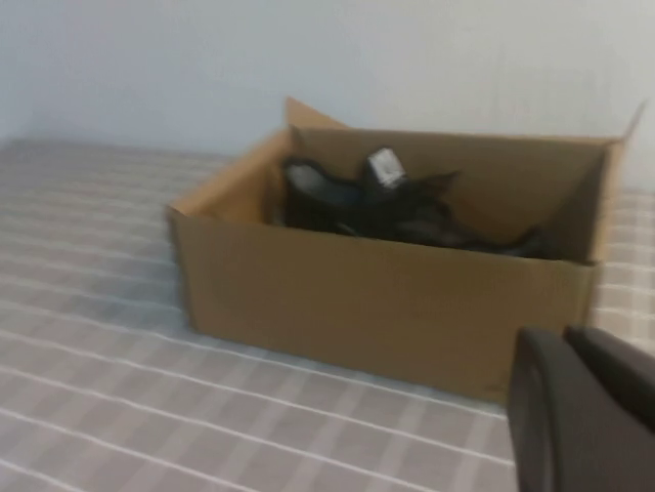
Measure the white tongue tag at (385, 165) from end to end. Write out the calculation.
True span ≈ 3.7 cm
Opposite edges: (379, 151), (396, 186)
Span in pixels = √((396 - 379)² + (186 - 151)²) = 39 px
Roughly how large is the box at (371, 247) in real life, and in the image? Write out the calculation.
True span ≈ 31.2 cm
Opposite edges: (170, 224), (595, 273)
Span in pixels = √((595 - 170)² + (273 - 224)²) = 428 px
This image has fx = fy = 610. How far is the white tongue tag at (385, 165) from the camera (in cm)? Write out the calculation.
Distance = focal length · true span / span in pixels = 610 · 3.7 / 39 = 57.9 cm
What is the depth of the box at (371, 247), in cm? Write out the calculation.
Distance = focal length · true span / span in pixels = 610 · 31.2 / 428 = 44.5 cm
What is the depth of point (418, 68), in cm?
76.9
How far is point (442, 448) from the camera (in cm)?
41.5
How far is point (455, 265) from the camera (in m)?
0.403
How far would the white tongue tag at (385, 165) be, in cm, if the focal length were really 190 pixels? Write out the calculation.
Distance = focal length · true span / span in pixels = 190 · 3.7 / 39 = 18.0 cm
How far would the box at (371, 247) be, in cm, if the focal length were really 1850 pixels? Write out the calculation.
Distance = focal length · true span / span in pixels = 1850 · 31.2 / 428 = 134.9 cm
